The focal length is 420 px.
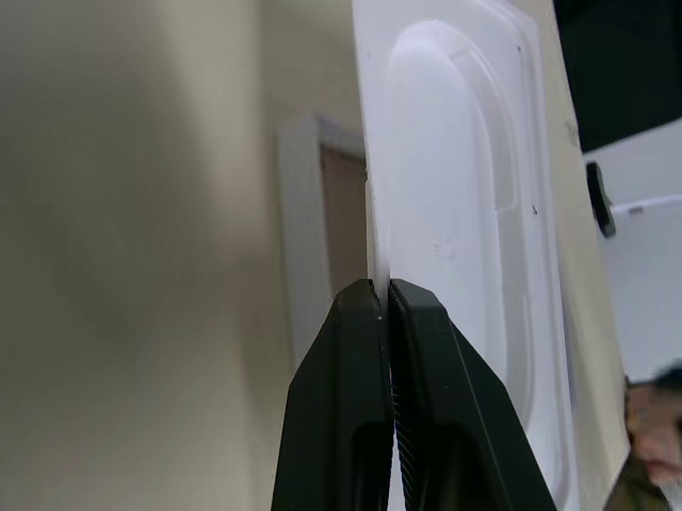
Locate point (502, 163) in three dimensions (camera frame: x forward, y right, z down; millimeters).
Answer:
(170, 65, -38)

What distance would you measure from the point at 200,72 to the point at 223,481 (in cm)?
12.3

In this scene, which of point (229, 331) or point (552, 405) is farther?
point (552, 405)

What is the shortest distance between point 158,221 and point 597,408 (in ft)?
1.564

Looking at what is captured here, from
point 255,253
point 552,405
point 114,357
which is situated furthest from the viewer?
point 552,405

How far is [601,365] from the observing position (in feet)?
1.540

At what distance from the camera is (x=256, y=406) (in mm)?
128

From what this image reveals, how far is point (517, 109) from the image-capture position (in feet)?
0.606

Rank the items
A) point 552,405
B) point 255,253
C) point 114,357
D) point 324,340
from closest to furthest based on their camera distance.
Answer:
point 324,340
point 114,357
point 255,253
point 552,405

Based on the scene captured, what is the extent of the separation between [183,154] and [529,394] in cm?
15.4

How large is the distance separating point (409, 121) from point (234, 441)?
11.4 cm

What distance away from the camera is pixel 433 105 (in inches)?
5.88

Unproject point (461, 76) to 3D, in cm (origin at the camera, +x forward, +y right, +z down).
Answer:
(16.1, 4.7, -7.0)

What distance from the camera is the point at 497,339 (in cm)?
16.1

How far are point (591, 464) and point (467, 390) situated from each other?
42.7 centimetres

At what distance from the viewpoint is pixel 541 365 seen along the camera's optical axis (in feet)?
0.578

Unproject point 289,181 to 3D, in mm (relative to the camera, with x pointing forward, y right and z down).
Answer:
(150, -18, -27)

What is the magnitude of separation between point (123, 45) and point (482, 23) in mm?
127

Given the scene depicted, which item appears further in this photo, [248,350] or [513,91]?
[513,91]

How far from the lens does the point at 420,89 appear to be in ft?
0.477

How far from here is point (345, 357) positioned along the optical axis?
0.067 m

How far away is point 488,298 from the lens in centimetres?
16.0

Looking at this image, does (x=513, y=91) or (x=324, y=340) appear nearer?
(x=324, y=340)
